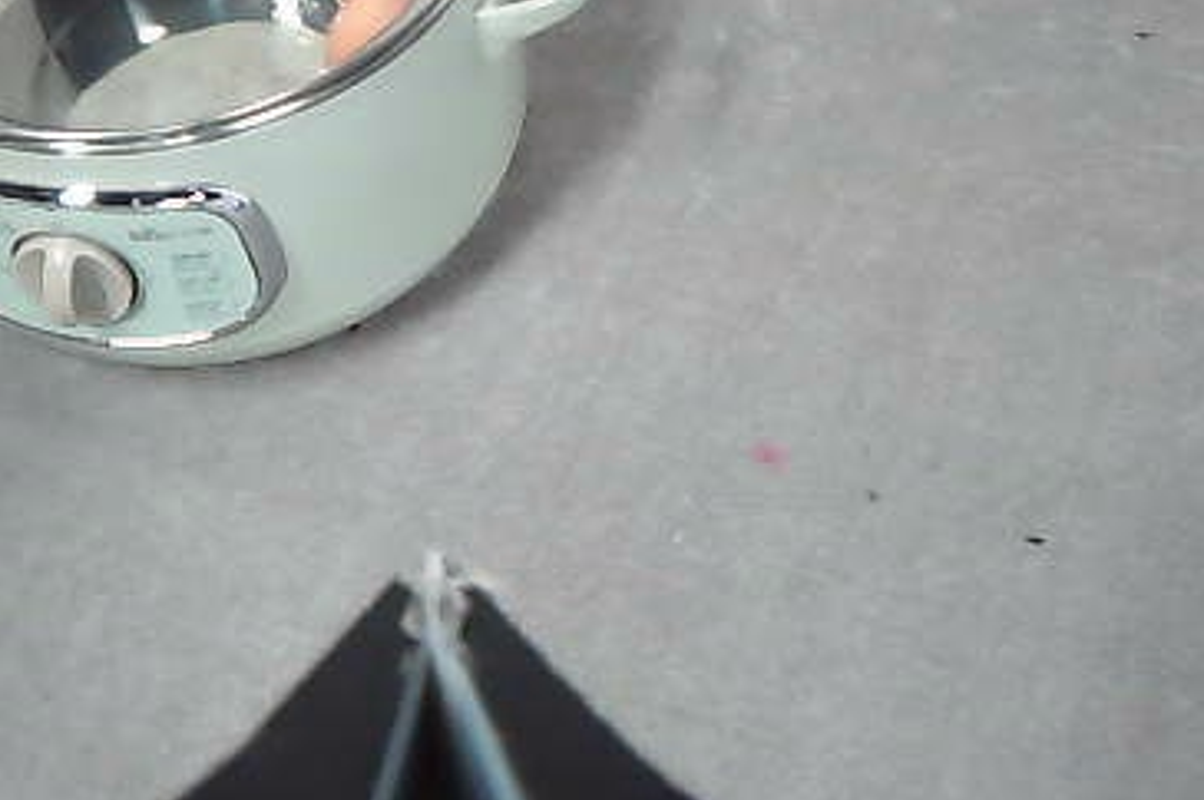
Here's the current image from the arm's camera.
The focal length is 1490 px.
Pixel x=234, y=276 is 8 cm above the table.
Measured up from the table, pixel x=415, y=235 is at 5 cm.
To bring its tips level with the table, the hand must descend 33 cm.
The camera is 46 cm above the table.
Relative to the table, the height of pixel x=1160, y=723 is 0 cm.
